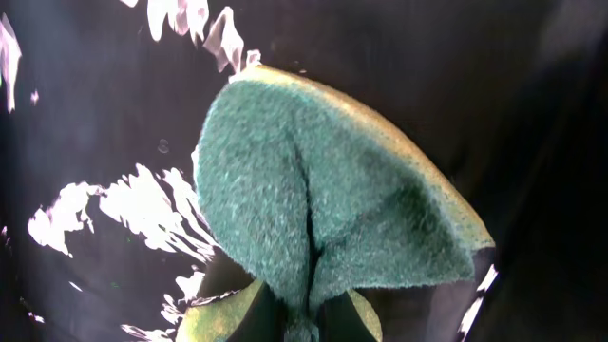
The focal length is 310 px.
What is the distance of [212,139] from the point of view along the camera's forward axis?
0.084 metres

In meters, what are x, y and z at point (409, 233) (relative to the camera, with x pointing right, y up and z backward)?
(0.029, -0.017, -0.084)

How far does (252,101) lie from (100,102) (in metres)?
0.050

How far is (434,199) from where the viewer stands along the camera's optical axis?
83 millimetres

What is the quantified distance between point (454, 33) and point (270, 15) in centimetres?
4.8

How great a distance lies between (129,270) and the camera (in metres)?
0.115

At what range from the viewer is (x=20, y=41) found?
3.43 inches

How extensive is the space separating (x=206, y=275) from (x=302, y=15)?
92 mm

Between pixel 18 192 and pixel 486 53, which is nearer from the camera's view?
pixel 486 53

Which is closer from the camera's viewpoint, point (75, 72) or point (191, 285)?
point (75, 72)

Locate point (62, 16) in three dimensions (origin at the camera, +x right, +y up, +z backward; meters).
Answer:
(-0.067, 0.043, -0.084)

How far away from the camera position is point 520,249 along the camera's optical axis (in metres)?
0.096

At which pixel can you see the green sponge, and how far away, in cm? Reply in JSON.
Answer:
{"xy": [313, 205], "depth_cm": 8.1}

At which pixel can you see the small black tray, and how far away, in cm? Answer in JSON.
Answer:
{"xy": [77, 113], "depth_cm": 9.4}

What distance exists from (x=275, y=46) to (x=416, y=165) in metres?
0.049

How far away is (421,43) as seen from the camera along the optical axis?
8.1 cm

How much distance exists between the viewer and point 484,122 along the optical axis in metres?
0.086

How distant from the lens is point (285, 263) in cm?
8.1
